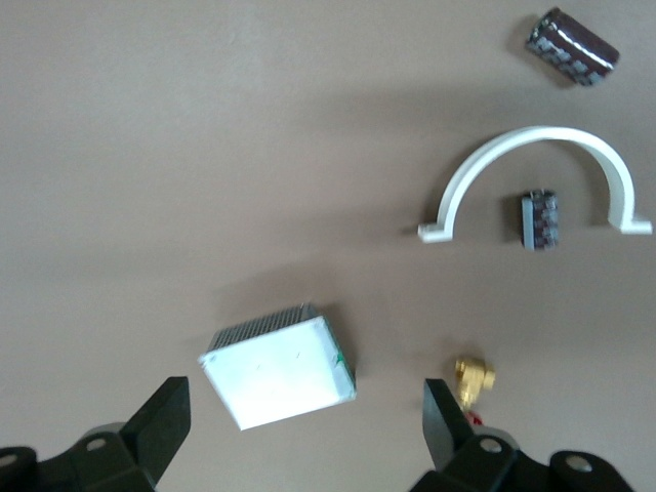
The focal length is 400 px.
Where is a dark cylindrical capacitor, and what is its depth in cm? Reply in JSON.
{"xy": [573, 48], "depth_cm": 29.2}
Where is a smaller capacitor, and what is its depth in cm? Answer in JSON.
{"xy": [540, 217], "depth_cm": 34.5}
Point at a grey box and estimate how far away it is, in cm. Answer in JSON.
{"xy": [279, 372], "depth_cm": 39.1}
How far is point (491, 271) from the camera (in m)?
0.390
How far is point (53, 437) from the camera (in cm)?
47.7
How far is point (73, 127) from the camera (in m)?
0.346
